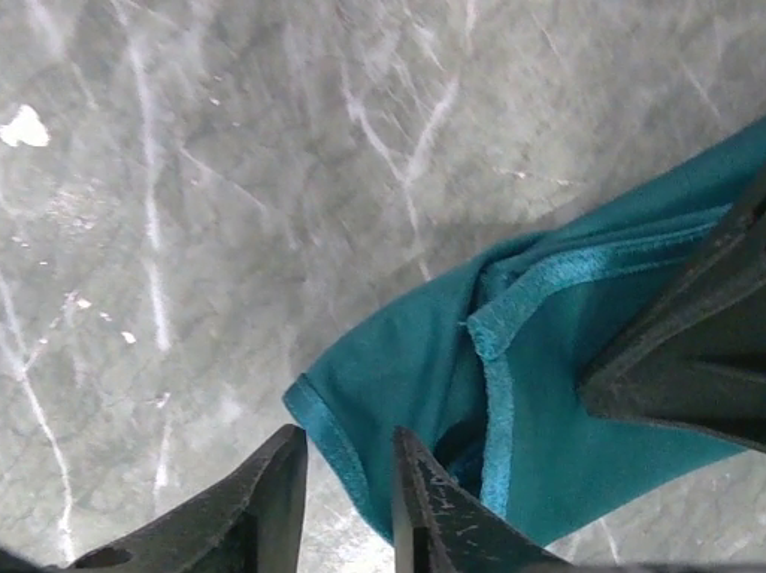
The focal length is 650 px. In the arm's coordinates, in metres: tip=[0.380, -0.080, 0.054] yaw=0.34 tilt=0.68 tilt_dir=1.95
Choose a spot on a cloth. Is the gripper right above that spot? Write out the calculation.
Cloth: at (456, 366)
Where the gripper would land: (352, 413)
Gap right in the image ≈ 0.026 m
Gap up in the image ≈ 0.012 m
Image right, in the arm's axes = (cos(yaw), sin(yaw)) = (cos(0.34), sin(0.34)) = (0.943, 0.333)
Image up, in the arm's axes = (-sin(yaw), cos(yaw)) = (-0.333, 0.943)
Move = gap right · image right + gap up · image up = 0.026 · (0.943, 0.333) + 0.012 · (-0.333, 0.943) = (0.021, 0.020) m
New position = tip + move = (0.380, -0.080) + (0.021, 0.020) = (0.401, -0.060) m
Length of the move = √(0.021² + 0.020²) = 0.029 m
Lined up (within 0.02 m)? 0.029 ≥ 0.02, so no
